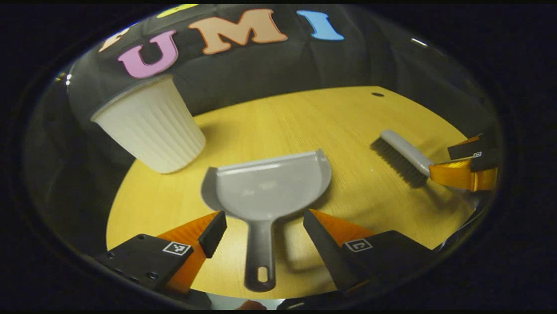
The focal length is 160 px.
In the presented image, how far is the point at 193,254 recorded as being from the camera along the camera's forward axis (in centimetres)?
6.5

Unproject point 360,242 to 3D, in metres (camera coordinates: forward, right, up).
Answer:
(0.072, 0.050, -0.057)

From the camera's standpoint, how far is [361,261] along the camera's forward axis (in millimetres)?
54

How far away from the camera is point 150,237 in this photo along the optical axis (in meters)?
0.06

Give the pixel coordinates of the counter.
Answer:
[292, 122]

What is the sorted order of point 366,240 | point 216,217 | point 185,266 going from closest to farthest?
point 185,266 < point 366,240 < point 216,217

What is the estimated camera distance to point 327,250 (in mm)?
84

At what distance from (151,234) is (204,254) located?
0.20 meters

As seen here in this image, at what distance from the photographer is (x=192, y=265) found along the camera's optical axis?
60mm

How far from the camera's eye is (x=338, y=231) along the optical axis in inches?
3.76

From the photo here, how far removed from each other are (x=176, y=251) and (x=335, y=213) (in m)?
0.18

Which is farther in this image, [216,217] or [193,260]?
[216,217]

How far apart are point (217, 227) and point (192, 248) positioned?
0.159 ft

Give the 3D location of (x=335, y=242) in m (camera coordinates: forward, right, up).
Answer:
(0.082, 0.038, -0.061)

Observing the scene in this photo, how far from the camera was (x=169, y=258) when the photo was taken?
0.05 metres

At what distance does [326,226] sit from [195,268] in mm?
97

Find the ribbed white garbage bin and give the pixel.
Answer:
[152, 127]

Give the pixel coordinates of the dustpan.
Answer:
(272, 187)

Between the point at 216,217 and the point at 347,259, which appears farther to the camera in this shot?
the point at 216,217

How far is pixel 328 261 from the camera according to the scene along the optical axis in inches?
3.03
